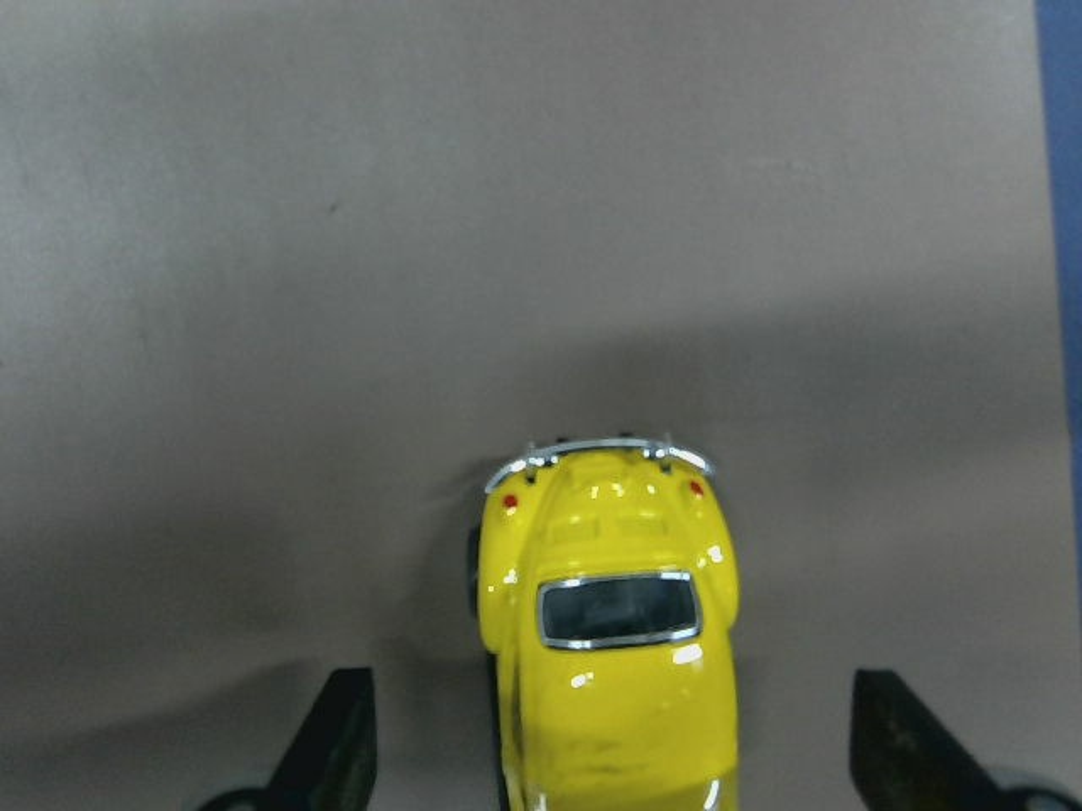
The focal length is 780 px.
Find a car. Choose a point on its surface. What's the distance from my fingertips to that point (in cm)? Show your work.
Where the fingertips would meet: pixel (606, 688), depth: about 16.0 cm
Car: pixel (606, 582), depth: about 12.4 cm
Forward = object depth - fingertip depth = 12.4 - 16.0 = -3.6 cm
Right of the fingertips: about -0.3 cm
Down from the fingertips: about -3.0 cm
Straight-line distance = sqrt(forward^2 + right^2 + down^2) = sqrt((-3.6)^2 + (-0.3)^2 + (-3.0)^2) = 4.7 cm
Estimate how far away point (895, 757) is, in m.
0.127
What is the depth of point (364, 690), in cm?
13.9
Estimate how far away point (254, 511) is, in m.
0.150
